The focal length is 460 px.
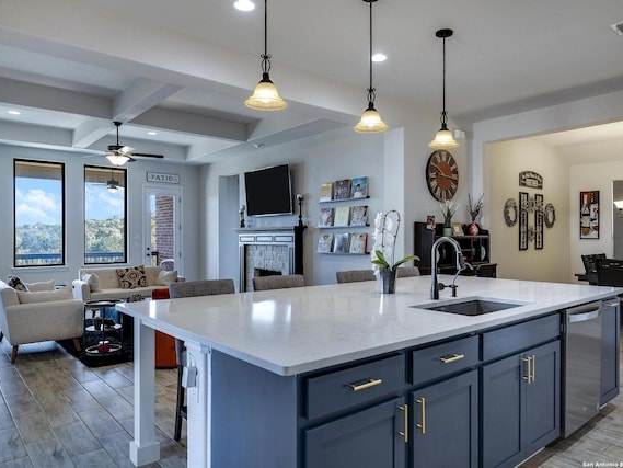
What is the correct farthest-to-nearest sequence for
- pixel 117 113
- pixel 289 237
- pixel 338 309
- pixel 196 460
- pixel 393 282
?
pixel 289 237 → pixel 117 113 → pixel 393 282 → pixel 338 309 → pixel 196 460

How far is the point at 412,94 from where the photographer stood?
5.22 metres

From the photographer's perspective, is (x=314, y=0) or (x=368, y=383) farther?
(x=314, y=0)

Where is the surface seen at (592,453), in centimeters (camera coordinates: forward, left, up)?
(262, -164, -128)

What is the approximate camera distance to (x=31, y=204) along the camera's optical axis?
833 centimetres

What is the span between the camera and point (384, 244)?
301cm

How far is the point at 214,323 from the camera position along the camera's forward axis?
6.43 feet

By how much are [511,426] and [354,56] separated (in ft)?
10.6

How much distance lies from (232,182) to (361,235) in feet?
13.7

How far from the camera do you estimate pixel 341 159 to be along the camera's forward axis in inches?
264

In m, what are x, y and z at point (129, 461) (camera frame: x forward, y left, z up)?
(2.61, 1.02, -1.28)

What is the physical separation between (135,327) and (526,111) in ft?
17.6

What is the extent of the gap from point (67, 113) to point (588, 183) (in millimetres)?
9008

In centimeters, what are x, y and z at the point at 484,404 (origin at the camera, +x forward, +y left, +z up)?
(209, -80, -79)

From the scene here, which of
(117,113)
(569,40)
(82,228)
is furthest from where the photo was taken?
(82,228)

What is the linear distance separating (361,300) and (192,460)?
3.99 ft

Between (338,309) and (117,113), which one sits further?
(117,113)

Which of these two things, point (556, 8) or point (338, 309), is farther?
point (556, 8)

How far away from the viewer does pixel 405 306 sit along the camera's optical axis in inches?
98.0

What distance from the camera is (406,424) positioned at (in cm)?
173

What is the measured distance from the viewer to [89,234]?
29.1ft

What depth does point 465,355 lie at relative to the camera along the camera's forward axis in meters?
2.00

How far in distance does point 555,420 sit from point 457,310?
0.83 metres
